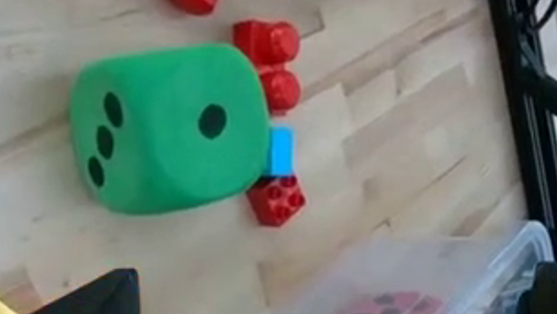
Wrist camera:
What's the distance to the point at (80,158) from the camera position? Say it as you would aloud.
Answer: thirty-two centimetres
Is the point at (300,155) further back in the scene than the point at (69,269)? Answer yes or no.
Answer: yes
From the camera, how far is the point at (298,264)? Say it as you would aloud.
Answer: forty-four centimetres
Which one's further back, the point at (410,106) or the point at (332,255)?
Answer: the point at (410,106)
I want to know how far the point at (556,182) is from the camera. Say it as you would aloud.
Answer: seventy-four centimetres
